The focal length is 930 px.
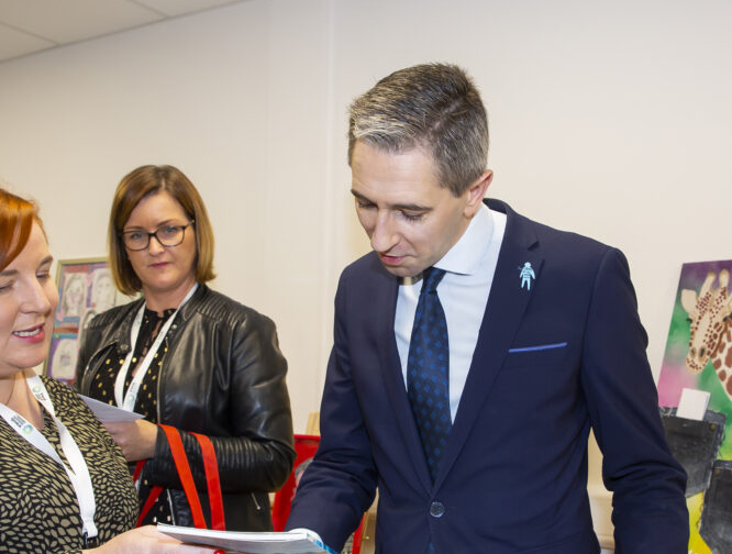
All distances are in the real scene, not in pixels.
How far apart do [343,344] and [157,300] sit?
3.35 ft

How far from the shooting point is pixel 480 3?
3.74 metres

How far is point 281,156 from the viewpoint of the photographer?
162 inches

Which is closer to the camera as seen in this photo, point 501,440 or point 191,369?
point 501,440

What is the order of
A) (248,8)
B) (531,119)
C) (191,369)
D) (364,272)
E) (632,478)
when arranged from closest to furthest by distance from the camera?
(632,478) < (364,272) < (191,369) < (531,119) < (248,8)

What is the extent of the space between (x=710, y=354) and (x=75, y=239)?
335cm

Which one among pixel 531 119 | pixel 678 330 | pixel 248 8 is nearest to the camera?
pixel 678 330

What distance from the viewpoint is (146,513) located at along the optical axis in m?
2.33

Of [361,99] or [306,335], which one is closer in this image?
[361,99]

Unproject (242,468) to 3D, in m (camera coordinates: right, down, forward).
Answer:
(-0.32, 0.50, 2.36)

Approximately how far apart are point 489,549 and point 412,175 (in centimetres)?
61

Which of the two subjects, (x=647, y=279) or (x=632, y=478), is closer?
(x=632, y=478)

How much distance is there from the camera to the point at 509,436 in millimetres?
1514

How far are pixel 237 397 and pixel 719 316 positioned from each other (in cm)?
150

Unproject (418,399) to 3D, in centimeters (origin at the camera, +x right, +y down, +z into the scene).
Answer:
(9, 21, 158)

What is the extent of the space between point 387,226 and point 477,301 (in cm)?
22

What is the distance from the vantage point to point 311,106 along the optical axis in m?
4.04

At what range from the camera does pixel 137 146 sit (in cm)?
472

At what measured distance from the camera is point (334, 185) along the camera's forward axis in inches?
157

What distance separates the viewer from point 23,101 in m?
5.19

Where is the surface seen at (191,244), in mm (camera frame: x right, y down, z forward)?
(-497, -93, 2633)

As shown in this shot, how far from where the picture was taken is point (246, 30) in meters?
4.38

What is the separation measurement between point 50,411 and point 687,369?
200 centimetres
